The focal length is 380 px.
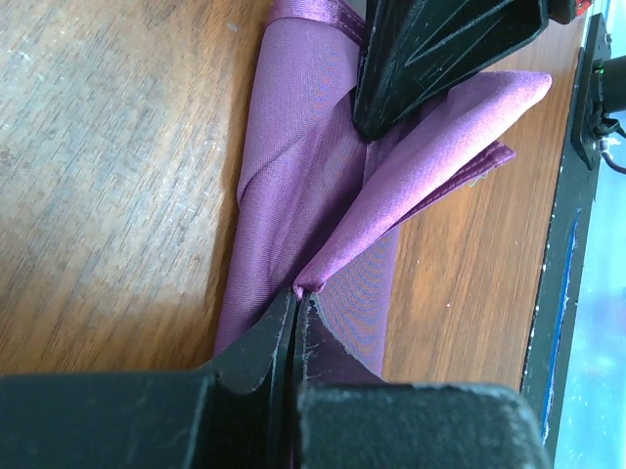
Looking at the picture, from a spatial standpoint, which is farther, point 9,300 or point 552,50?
point 552,50

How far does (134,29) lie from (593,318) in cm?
58.6

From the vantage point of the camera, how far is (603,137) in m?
0.46

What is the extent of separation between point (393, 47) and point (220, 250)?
0.10 m

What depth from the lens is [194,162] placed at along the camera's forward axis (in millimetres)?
128

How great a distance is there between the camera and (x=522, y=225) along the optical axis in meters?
0.33

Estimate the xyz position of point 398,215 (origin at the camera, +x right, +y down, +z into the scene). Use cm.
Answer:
(3.0, -0.8, 14.2)

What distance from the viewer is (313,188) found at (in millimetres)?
158

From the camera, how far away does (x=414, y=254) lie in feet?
0.72

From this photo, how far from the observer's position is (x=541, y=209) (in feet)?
1.21

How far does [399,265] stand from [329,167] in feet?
0.25

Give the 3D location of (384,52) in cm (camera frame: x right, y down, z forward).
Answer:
(2.5, -7.1, 14.4)

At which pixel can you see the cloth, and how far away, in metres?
(313, 175), 0.158 metres

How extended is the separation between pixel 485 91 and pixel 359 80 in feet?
0.17

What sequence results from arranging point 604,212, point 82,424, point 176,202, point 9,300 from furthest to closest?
point 604,212 > point 176,202 > point 9,300 > point 82,424

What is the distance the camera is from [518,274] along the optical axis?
0.33 m

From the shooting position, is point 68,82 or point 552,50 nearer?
point 68,82

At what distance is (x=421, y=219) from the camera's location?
223 millimetres
